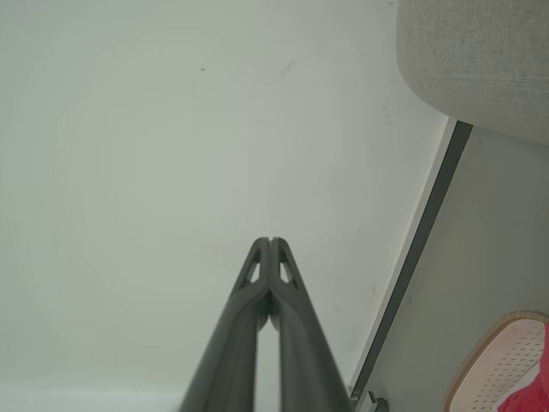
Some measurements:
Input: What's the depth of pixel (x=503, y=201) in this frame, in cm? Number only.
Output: 54.6
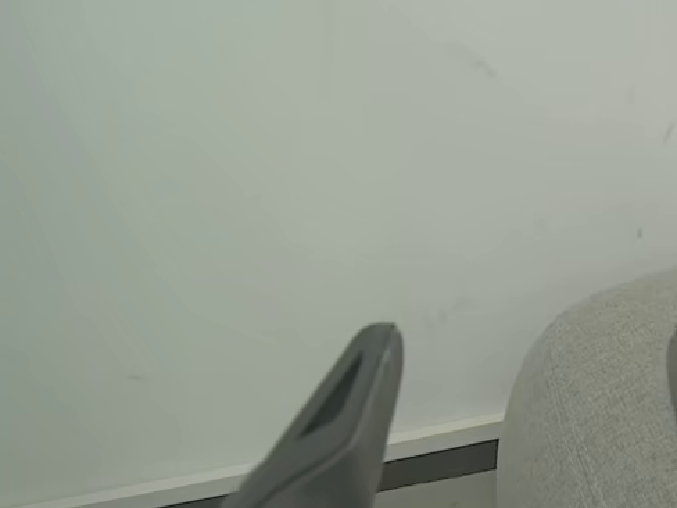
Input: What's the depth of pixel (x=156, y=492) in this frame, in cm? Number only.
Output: 74.1
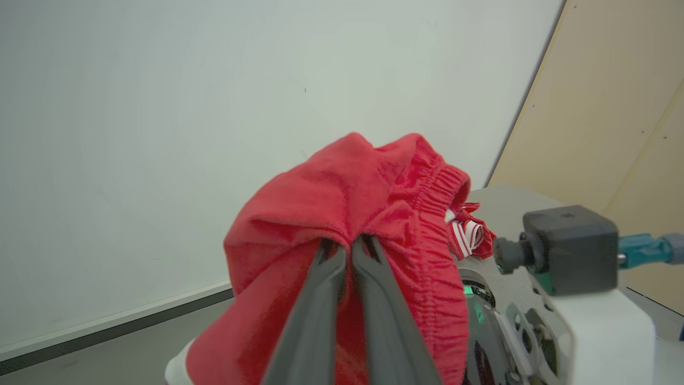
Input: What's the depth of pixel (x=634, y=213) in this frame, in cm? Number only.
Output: 109.6
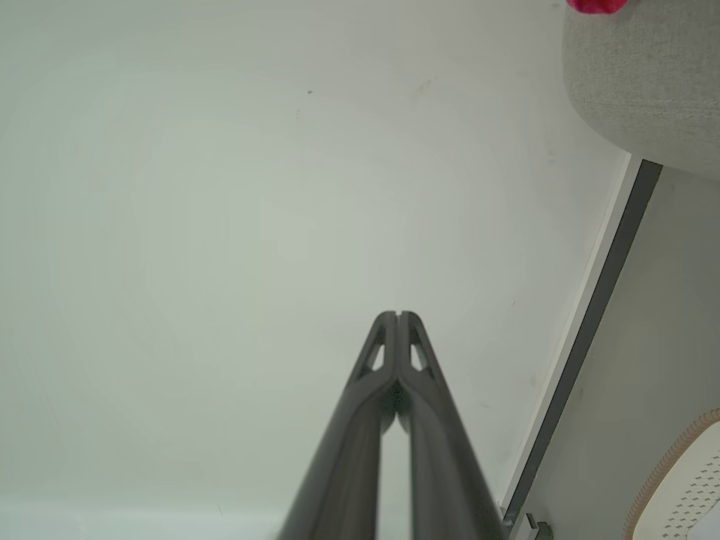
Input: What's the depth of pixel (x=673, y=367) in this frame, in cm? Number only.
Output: 52.2
